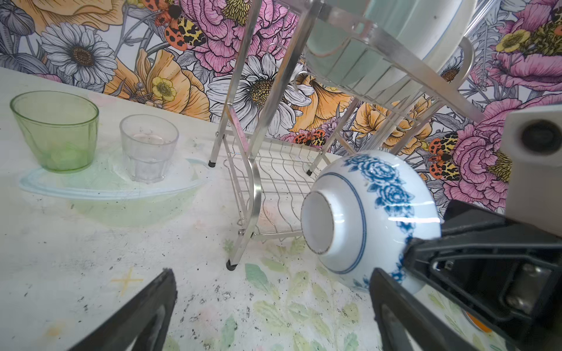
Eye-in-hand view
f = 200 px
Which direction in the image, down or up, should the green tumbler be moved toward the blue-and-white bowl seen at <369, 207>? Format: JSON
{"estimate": "down"}
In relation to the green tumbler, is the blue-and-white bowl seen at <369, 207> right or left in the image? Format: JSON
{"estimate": "right"}
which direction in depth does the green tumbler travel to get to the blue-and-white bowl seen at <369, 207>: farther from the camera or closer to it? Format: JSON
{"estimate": "closer"}
